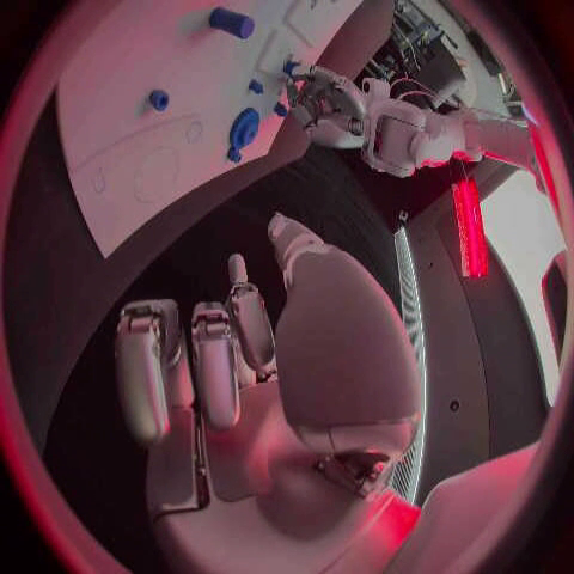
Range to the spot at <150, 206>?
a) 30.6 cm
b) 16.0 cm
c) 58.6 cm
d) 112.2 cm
b) 16.0 cm
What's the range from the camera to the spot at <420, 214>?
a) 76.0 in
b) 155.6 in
a) 76.0 in
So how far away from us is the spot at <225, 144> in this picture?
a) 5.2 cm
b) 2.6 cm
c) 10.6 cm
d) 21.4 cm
d) 21.4 cm
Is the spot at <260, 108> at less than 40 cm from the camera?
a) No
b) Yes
b) Yes
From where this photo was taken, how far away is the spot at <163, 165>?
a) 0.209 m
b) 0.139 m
b) 0.139 m
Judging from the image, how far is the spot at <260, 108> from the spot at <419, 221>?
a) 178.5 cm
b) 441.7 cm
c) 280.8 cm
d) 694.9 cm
c) 280.8 cm
